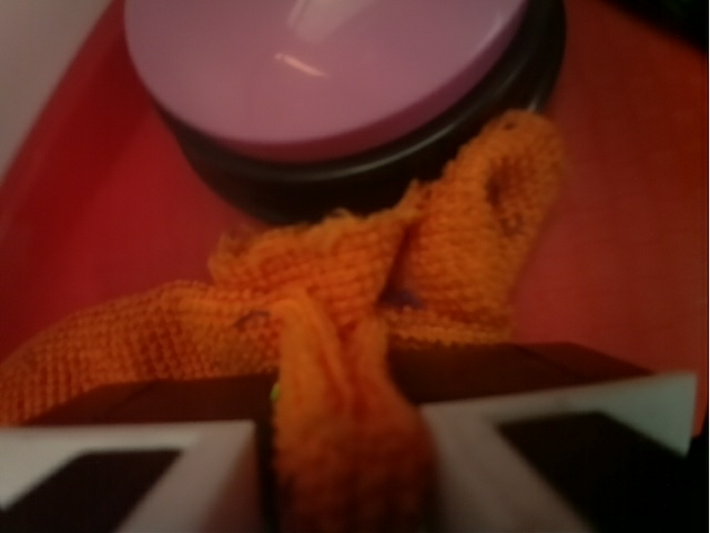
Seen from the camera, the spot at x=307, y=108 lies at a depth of 0.061 meters.
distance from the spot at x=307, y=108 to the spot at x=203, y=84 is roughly 0.021 meters
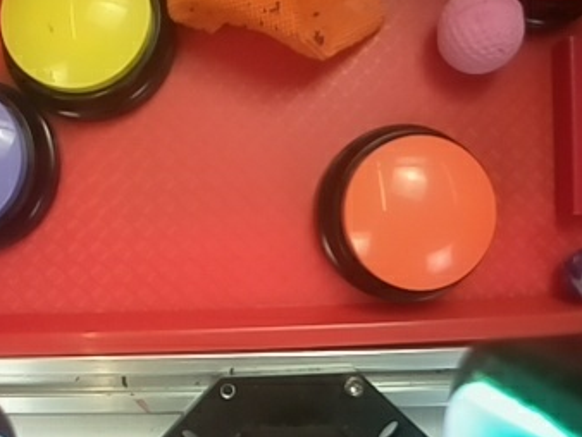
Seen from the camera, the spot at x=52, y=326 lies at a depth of 0.269 meters.
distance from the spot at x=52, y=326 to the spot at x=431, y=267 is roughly 0.183 meters
